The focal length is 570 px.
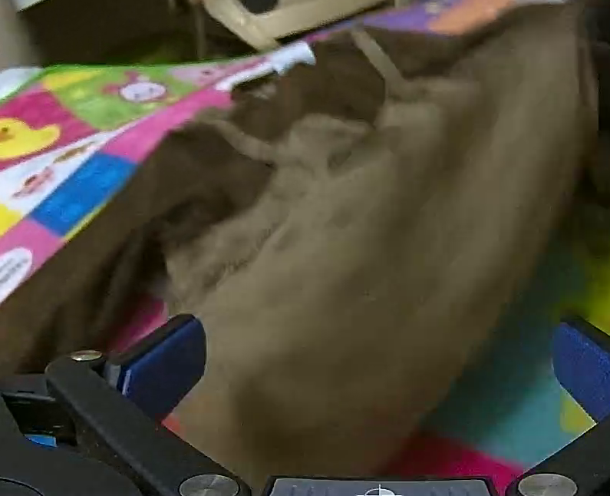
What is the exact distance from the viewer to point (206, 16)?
1008 mm

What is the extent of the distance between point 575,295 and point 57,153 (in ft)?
1.722

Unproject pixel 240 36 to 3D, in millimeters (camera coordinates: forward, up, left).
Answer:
(1006, 383, 125)

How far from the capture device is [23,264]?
15.60 inches

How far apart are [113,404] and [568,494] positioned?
0.214 feet

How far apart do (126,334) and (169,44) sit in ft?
4.312

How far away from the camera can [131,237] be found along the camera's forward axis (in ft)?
1.082

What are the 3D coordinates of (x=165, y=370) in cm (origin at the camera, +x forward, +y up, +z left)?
(11.7, -2.6, 3.0)

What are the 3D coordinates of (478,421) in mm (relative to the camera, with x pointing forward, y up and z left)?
(198, -65, -61)

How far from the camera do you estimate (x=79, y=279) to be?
12.39 inches

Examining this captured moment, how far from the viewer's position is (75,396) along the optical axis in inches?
3.34

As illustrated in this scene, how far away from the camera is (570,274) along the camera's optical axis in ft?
0.777

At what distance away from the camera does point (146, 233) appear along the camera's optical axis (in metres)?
0.328

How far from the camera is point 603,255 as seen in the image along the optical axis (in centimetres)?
23.8

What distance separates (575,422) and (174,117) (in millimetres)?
423

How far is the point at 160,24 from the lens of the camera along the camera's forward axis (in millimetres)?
1502
